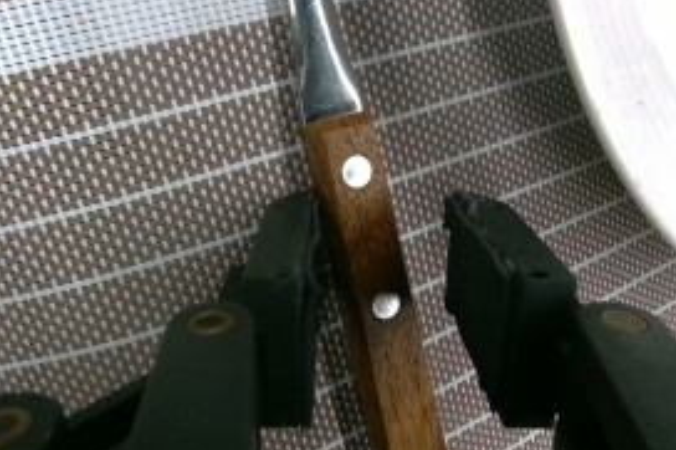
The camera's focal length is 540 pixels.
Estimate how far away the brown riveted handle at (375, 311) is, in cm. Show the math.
Real span ≈ 1.1 cm
Edges: (344, 318), (410, 304)
Apparent span = √((410 - 344)² + (318 - 304)²) = 67 px
Depth = focal length × real span / apparent span = 540 × 1.1 / 67 = 8.9 cm
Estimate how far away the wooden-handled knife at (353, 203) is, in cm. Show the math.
Real span ≈ 1.1 cm
Edges: (323, 210), (389, 196)
Apparent span = √((389 - 323)² + (210 - 196)²) = 67 px
Depth = focal length × real span / apparent span = 540 × 1.1 / 67 = 8.9 cm
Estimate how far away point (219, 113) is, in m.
0.099
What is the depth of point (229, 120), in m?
0.100
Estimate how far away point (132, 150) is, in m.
0.094
